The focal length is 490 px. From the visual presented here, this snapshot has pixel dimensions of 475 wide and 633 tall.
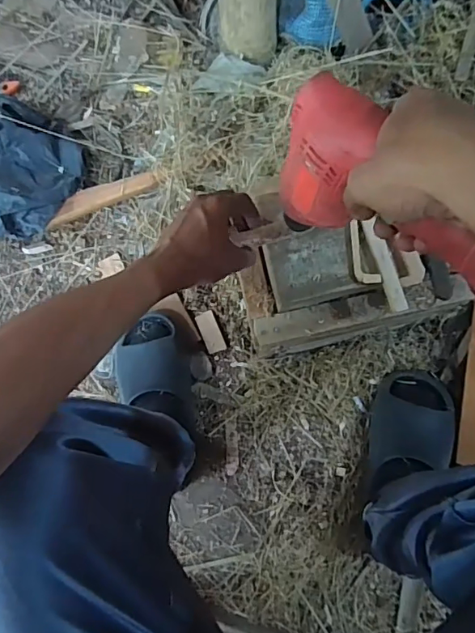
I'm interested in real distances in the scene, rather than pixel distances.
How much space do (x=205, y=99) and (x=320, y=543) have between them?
2.241 ft

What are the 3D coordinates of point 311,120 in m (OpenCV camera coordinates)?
(0.046, -0.122, 0.313)

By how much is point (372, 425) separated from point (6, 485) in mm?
541

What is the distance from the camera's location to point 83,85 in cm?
80.8

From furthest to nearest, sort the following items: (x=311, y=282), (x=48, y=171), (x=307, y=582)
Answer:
(x=48, y=171) > (x=307, y=582) > (x=311, y=282)

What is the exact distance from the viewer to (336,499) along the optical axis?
691 mm

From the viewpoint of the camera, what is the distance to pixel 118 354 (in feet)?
2.38

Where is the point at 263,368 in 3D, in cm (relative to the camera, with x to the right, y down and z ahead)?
(3.6, 7.7, 70.3)

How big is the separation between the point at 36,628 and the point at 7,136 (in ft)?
2.29

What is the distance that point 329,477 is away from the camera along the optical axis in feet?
2.29

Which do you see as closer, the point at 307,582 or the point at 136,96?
the point at 307,582

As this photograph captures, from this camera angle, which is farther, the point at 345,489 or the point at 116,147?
the point at 116,147

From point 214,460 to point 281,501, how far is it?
113 millimetres

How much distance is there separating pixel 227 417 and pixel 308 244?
0.32 metres

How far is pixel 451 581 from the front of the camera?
1.099ft

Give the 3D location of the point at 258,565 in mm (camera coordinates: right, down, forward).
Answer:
(29, 353, 679)

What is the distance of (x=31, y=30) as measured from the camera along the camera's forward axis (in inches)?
32.39

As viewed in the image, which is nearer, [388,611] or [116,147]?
[388,611]

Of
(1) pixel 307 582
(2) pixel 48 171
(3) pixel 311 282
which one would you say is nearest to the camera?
(3) pixel 311 282

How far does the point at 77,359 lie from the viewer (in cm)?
28.6

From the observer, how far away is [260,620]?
2.205 feet

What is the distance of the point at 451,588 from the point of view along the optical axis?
1.098 ft

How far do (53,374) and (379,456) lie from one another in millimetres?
524
